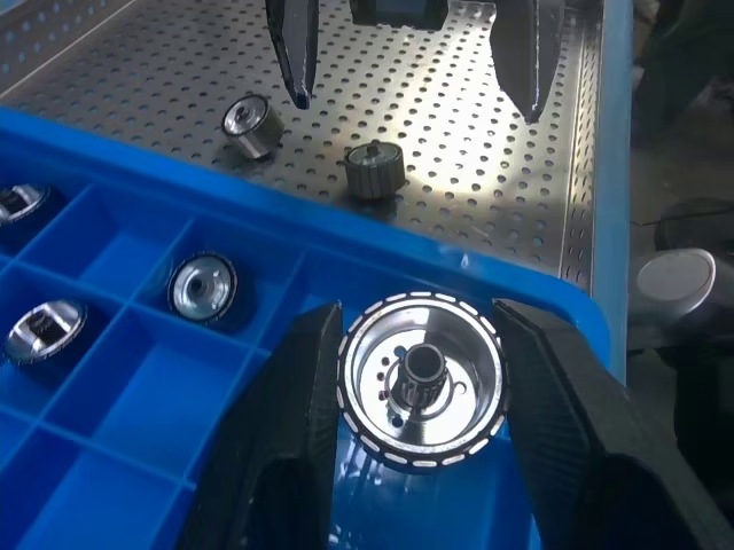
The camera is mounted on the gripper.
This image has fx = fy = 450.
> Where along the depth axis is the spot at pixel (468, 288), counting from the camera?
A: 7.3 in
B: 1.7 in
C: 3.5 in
A: 7.3 in
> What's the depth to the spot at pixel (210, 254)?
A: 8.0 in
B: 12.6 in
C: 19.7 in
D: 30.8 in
A: 8.0 in
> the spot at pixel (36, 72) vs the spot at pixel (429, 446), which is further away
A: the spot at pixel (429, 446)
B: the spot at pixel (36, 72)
B: the spot at pixel (36, 72)
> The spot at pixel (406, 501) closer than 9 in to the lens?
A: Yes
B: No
A: Yes
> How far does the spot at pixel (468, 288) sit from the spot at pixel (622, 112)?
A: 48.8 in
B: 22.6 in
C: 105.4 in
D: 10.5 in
D: 10.5 in
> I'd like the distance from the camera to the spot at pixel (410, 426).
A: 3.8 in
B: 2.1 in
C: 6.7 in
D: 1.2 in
A: 3.8 in
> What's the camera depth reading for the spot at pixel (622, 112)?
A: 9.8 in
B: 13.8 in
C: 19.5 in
B: 13.8 in
